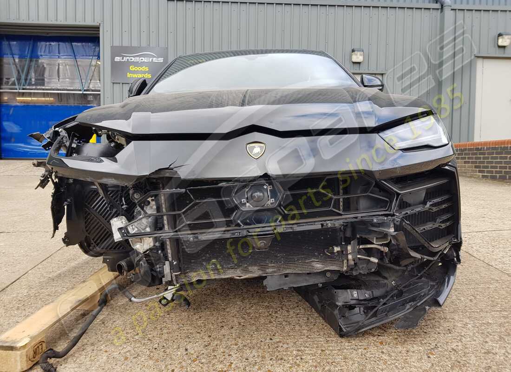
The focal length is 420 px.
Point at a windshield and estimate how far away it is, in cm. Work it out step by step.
Pixel: (258, 73)
Edges: (154, 85), (343, 70)
Size in pixels = √((343 − 154)² + (85 − 70)²) = 190 px
Actual size ≈ 136.4 cm
Distance = focal length × actual size / size in pixels = 420 × 136.4 / 190 = 301.5 cm
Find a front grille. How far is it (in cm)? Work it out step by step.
Pixel: (278, 205)
Edges: (169, 209), (389, 193)
Size in pixels = √((389 − 169)² + (209 − 193)²) = 221 px
Actual size ≈ 97.9 cm
Distance = focal length × actual size / size in pixels = 420 × 97.9 / 221 = 186.1 cm
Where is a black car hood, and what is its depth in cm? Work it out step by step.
Pixel: (243, 123)
Edges: (50, 151), (451, 148)
Size in pixels = √((451 − 50)² + (151 − 148)²) = 401 px
Actual size ≈ 177.4 cm
Distance = focal length × actual size / size in pixels = 420 × 177.4 / 401 = 185.8 cm
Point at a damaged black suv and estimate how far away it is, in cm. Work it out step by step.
Pixel: (266, 184)
Edges: (34, 136), (456, 215)
Size in pixels = √((456 − 34)² + (215 − 136)²) = 429 px
Actual size ≈ 199.5 cm
Distance = focal length × actual size / size in pixels = 420 × 199.5 / 429 = 195.3 cm
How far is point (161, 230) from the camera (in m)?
1.855
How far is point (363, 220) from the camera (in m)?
1.841
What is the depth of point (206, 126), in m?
1.862
